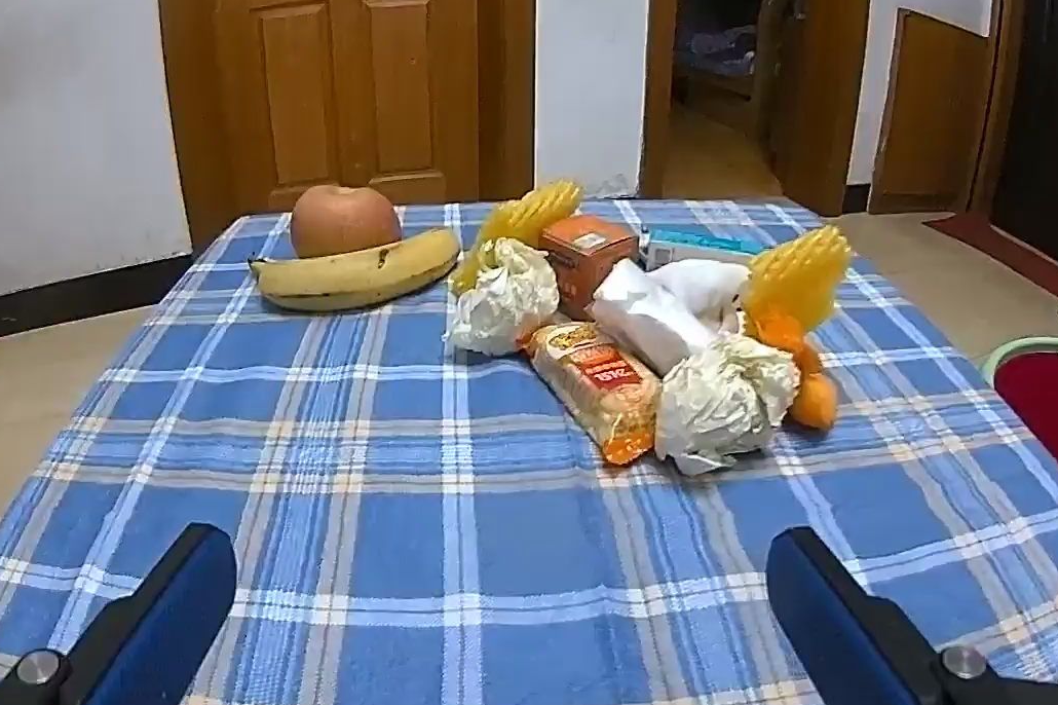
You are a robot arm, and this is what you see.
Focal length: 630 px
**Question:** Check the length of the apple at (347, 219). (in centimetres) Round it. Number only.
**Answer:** 7

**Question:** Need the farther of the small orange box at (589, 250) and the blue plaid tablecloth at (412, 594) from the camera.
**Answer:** small orange box

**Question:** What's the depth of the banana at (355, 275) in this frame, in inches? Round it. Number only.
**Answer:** 15

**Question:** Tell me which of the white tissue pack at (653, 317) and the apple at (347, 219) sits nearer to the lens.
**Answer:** white tissue pack

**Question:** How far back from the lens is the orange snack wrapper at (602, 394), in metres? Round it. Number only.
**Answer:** 0.28

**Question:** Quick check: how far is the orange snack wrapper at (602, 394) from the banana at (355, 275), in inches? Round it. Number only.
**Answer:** 7

